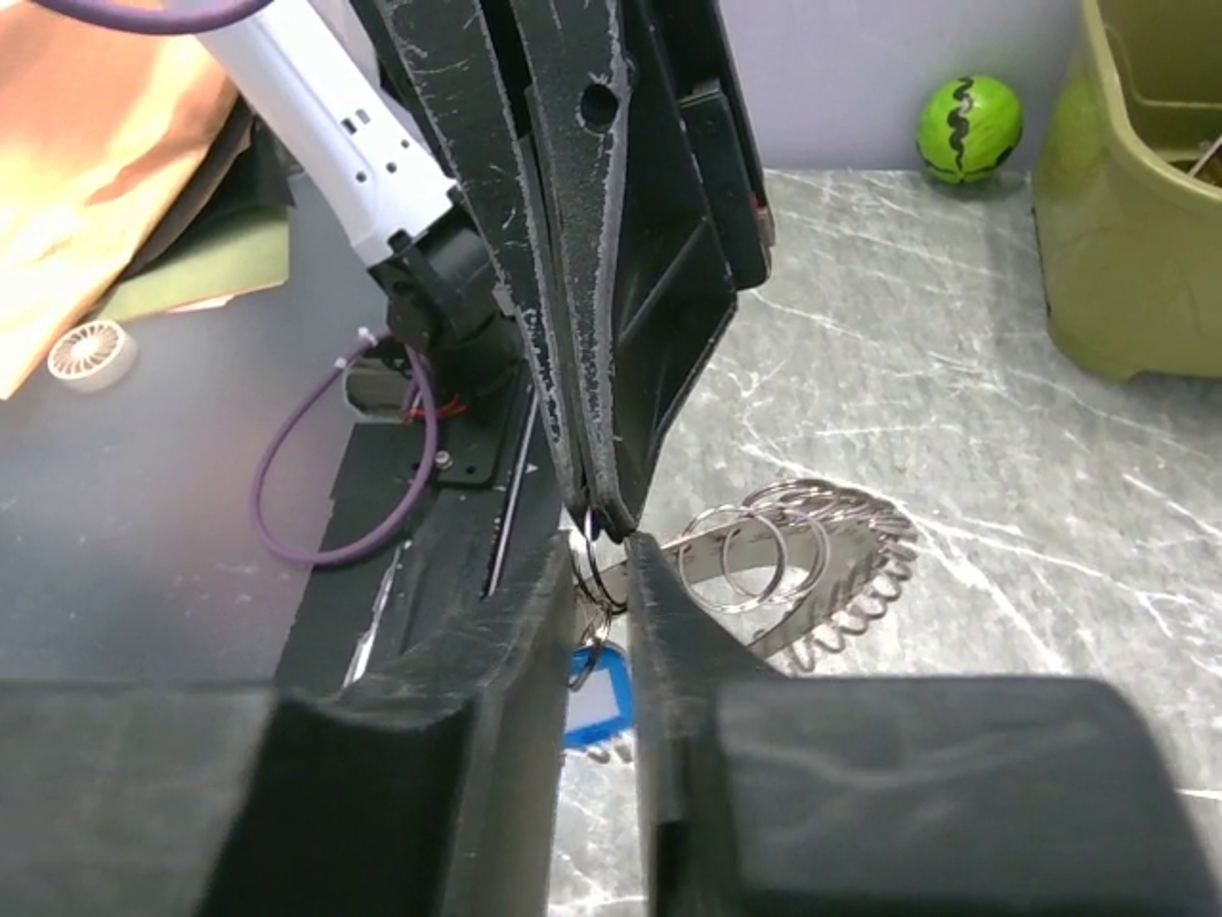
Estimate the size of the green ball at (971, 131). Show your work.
Actual size: about 7.8 cm
Endpoints: (934, 94), (1002, 162)
Apparent size = sqrt((1002 - 934)^2 + (162 - 94)^2) = 96 px
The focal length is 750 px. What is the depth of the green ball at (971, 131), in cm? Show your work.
Distance from the camera = focal length * actual size / apparent size = 750 * 7.8 / 96 = 60.9 cm
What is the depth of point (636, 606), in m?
0.104
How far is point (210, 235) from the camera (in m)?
0.696
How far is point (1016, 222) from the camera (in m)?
0.620
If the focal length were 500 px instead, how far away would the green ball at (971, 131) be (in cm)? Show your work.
Distance from the camera = focal length * actual size / apparent size = 500 * 7.8 / 96 = 40.6 cm
